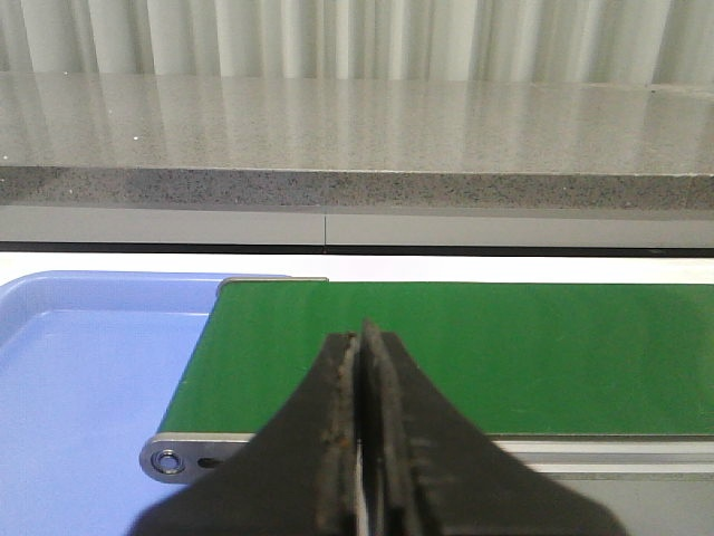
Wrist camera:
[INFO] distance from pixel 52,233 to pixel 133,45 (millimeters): 547
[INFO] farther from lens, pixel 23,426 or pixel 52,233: pixel 52,233
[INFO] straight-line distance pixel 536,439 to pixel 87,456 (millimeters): 265
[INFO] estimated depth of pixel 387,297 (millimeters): 381
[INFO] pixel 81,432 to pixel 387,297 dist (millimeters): 217
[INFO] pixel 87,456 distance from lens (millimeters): 339
